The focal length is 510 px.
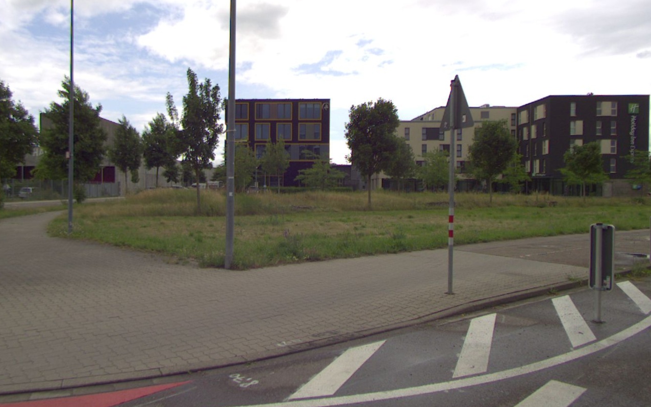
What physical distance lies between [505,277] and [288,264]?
364 cm

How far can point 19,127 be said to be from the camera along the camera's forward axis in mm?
24977

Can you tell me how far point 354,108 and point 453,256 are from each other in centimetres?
2288

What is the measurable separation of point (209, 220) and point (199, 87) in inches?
323

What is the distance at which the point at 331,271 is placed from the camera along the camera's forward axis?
8.86m

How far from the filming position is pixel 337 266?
9.37 meters

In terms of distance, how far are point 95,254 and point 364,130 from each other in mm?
24334

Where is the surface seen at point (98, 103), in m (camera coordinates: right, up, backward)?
(-17.42, 7.39, -36.98)

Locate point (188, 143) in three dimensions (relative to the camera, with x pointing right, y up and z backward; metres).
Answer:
(-6.58, 2.77, -23.56)

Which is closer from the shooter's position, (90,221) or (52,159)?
(90,221)

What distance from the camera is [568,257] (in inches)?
447

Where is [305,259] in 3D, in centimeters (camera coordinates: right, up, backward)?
(-41, -105, -993)

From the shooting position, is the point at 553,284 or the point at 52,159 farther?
the point at 52,159

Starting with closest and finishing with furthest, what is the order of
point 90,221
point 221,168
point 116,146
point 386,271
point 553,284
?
point 553,284 < point 386,271 < point 90,221 < point 116,146 < point 221,168

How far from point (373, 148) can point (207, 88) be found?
1245 centimetres

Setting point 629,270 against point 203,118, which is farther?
point 203,118

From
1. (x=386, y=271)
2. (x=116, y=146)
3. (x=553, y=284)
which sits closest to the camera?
(x=553, y=284)

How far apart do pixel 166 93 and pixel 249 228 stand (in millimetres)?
10104

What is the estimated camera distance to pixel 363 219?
72.2ft

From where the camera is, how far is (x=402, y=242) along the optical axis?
12.1 meters

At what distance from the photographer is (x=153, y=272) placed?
27.0ft

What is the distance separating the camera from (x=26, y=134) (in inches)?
1002

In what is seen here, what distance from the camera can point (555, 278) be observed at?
8633 millimetres
